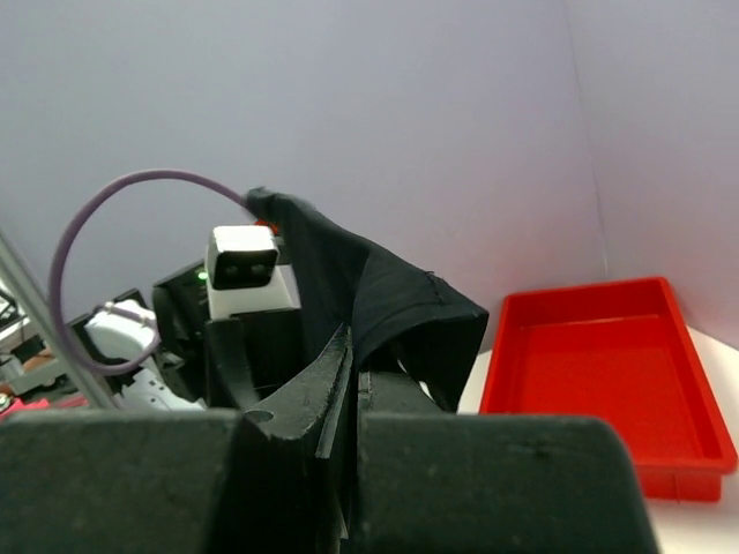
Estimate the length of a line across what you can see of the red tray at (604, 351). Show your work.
Real size ≈ 31.5 cm
Opposite edges: (494, 351), (715, 400)
Size in pixels = √((715 - 494)² + (400 - 351)²) = 226 px
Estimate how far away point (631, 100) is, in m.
0.73
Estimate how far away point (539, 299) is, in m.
0.91
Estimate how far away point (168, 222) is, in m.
0.76
